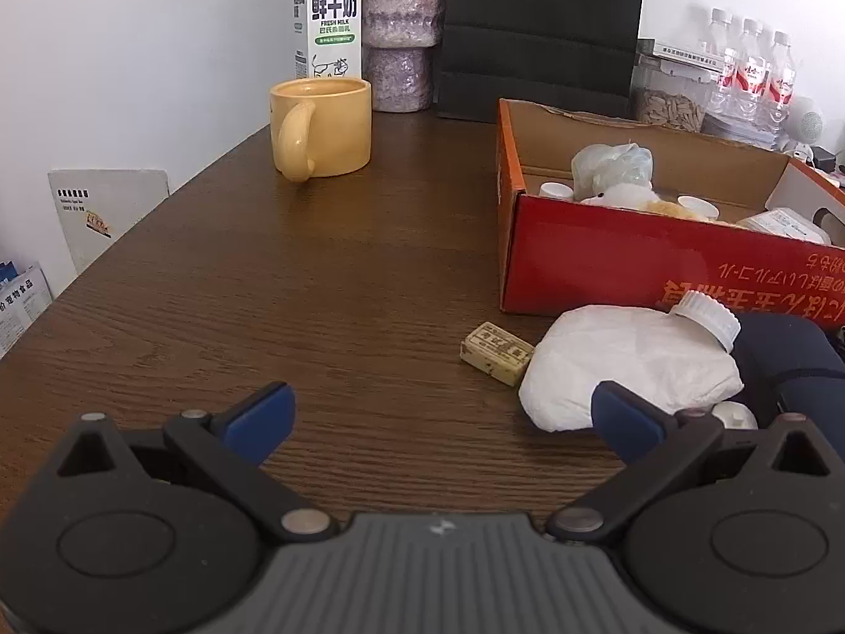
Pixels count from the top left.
Prompt: How far back from the lens is the red cardboard box seen at x=566, y=255?
Response: 23.0cm.

Prompt: How long is the small beige eraser seen at x=493, y=350 at its longest point?
Response: 3.2cm.

Prompt: How wide is the small beige eraser seen at x=493, y=350, for grasping purposes?
Response: 2.3cm.

Prompt: Would you say the white cap seen at x=697, y=305 or the yellow mug seen at x=320, y=119 is farther from the camera?
Response: The yellow mug.

